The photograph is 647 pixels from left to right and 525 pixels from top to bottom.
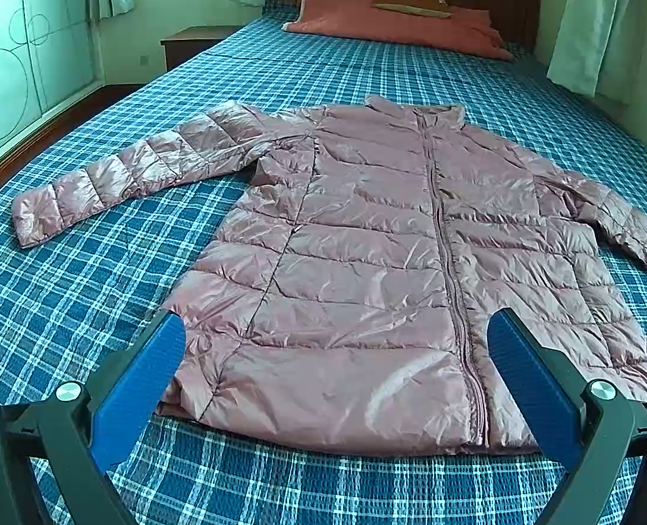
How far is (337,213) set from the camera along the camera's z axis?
417 mm

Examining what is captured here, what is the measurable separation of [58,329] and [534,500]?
434mm

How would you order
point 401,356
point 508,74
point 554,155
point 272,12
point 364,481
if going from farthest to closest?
point 272,12, point 508,74, point 554,155, point 401,356, point 364,481

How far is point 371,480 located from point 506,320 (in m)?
0.187

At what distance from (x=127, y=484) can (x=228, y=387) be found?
0.379ft

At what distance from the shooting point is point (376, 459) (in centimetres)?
23.4

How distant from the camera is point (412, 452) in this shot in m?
0.221

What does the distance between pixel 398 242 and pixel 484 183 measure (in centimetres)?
21.1

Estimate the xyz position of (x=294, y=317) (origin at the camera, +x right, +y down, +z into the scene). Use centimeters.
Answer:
(-2.5, 4.8, 31.7)

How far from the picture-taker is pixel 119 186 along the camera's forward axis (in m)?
0.419

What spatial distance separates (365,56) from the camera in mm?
1053

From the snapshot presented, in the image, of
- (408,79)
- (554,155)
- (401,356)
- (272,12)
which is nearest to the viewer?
(401,356)

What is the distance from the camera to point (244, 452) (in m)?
0.237

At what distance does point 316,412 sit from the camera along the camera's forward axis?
23.2 centimetres

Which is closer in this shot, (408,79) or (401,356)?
(401,356)

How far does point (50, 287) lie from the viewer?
1.036 feet

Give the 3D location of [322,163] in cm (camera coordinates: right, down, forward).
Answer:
(-0.2, -13.7, 49.1)

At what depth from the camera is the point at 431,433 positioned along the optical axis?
21.7cm

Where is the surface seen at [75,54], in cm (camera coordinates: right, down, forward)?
(-161.5, -124.2, 164.4)

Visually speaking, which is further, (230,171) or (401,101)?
(401,101)

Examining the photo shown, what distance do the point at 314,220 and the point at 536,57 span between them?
6.159 feet

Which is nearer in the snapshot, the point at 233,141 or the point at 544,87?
the point at 233,141

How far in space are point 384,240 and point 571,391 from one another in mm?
333
